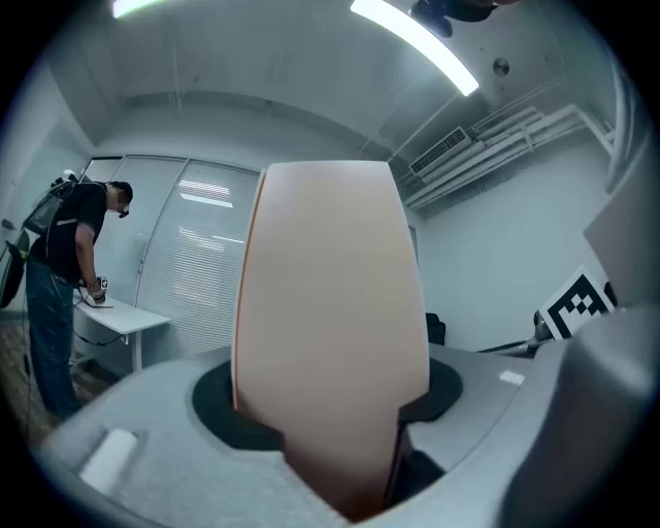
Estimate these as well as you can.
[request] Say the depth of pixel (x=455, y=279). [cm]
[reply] ~190.9 centimeters
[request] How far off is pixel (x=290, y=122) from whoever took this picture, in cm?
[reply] ~185.8 centimeters
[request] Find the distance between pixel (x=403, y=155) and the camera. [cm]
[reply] ~215.3 centimeters
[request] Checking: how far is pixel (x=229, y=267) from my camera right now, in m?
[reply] ~1.258 meters
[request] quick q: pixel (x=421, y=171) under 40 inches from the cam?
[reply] No
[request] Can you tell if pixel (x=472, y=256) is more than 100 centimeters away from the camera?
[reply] Yes
